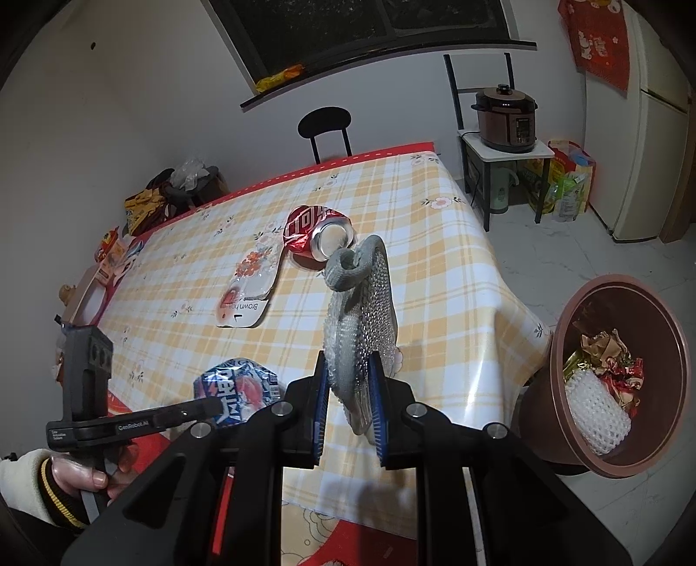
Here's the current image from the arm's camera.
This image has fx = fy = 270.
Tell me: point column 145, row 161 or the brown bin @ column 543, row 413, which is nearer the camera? The brown bin @ column 543, row 413.
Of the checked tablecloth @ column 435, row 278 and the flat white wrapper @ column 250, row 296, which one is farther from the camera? The flat white wrapper.
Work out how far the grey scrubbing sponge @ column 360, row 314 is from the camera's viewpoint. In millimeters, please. ~112 millimeters.
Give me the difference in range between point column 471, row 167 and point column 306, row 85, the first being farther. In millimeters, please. ~246 millimeters.
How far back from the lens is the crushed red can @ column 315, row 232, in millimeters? ~336 millimeters.
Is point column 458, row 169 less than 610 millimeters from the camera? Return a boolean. False
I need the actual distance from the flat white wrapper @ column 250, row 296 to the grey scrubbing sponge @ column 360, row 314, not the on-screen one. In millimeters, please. ~300 millimeters.
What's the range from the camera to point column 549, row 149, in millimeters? ~827 millimeters.
